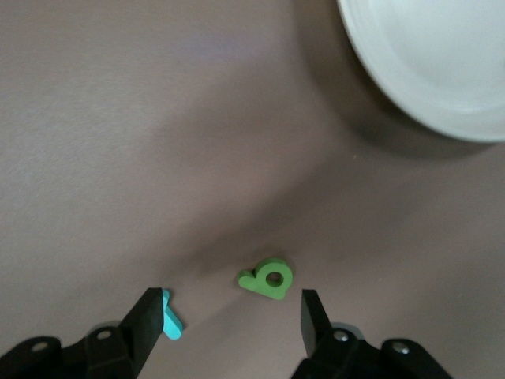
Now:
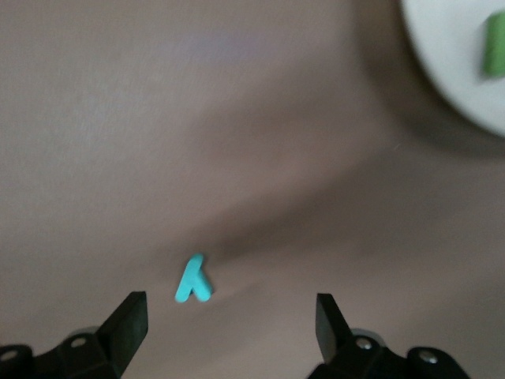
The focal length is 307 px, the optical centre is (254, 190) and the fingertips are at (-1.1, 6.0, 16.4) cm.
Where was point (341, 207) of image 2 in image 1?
[303, 214]
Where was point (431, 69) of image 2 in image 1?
[377, 74]
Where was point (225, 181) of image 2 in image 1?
[186, 194]
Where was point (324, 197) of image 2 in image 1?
[285, 205]
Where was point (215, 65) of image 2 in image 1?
[164, 75]
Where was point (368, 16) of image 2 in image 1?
[308, 17]
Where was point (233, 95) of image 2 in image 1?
[186, 104]
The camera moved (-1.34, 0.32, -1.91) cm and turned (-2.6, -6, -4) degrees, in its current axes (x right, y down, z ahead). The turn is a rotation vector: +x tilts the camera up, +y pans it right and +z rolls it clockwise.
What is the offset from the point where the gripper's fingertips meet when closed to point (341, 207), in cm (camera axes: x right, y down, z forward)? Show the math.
In image 1: (303, 214)
Lens distortion: small
Without the rotation = (303, 214) rotated by (2.6, 6, 4) degrees = (335, 205)
Parallax in x = 335 − 341 = -6 px, too small to triangulate
Depth by eye ≈ 20.2 cm
Right of the camera = (x − centre x) × depth / focal length = (341 − 254) × 20.2 / 307 = 5.7 cm
Down from the camera = (y − centre y) × depth / focal length = (207 − 190) × 20.2 / 307 = 1.1 cm
Offset = (right, down, depth) − fingertips = (5.7, 1.1, 20.2) − (-1.1, 6.0, 16.4) = (6.8, -4.9, 3.8) cm
Would closing now pinch that exact spot? no
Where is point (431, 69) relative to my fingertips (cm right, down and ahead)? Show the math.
In image 1: (377, 74)
Lens distortion: small
Without the rotation = (377, 74) rotated by (2.6, 6, 4) degrees = (428, 62)
Parallax in y = 62 − 69 = -7 px, too small to triangulate
Depth by eye ≈ 16.5 cm
Right of the camera = (x − centre x) × depth / focal length = (431 − 254) × 16.5 / 307 = 9.5 cm
Down from the camera = (y − centre y) × depth / focal length = (69 − 190) × 16.5 / 307 = -6.5 cm
Offset = (right, down, depth) − fingertips = (9.5, -6.5, 16.5) − (-1.1, 6.0, 16.4) = (10.6, -12.5, 0.1) cm
Would closing now pinch that exact spot? no
